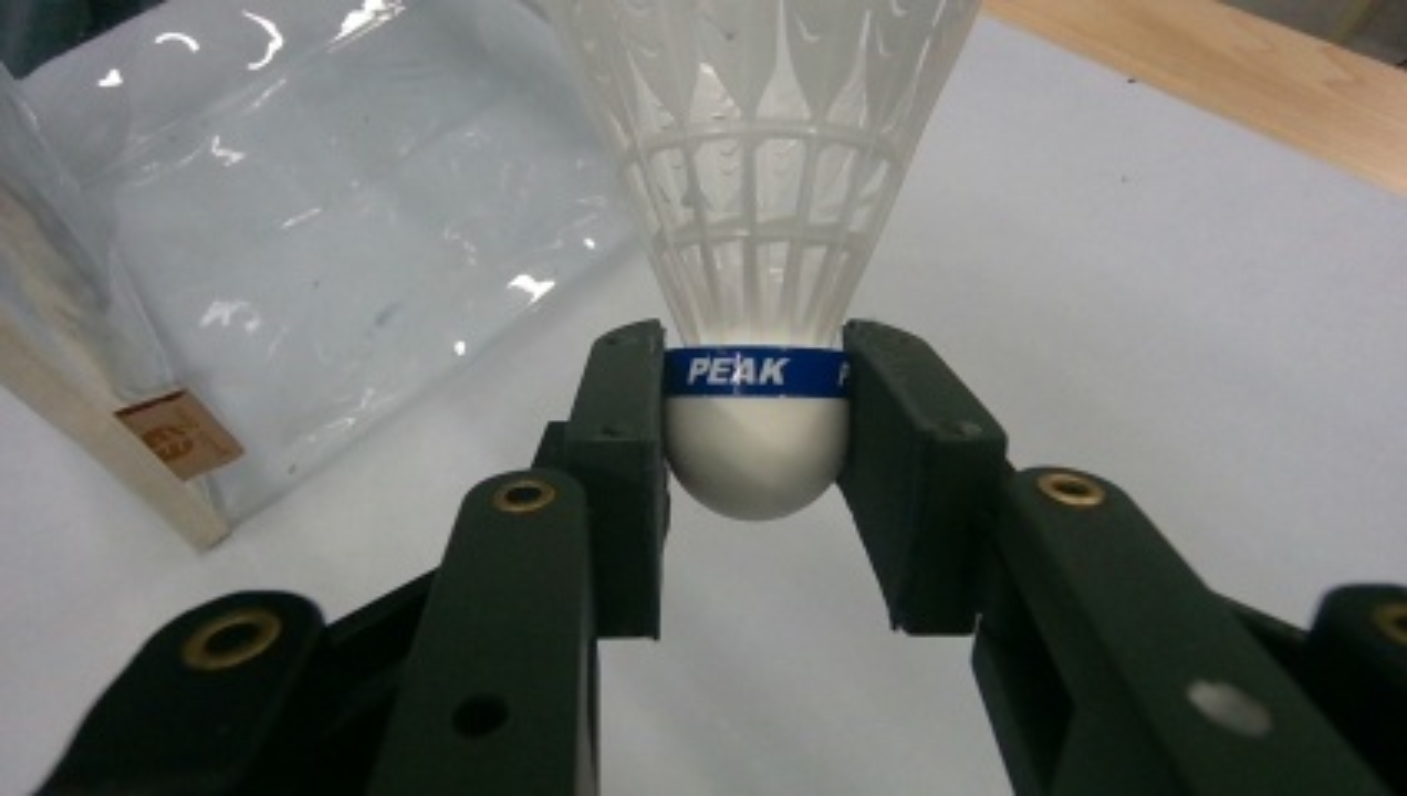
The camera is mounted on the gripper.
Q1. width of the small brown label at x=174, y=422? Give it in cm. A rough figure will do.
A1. 2 centimetres.

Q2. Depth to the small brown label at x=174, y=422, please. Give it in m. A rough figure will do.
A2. 0.19 metres.

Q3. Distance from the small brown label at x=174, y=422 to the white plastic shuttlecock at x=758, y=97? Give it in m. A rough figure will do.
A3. 0.19 metres.

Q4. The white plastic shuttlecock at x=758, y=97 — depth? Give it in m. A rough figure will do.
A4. 0.09 metres.

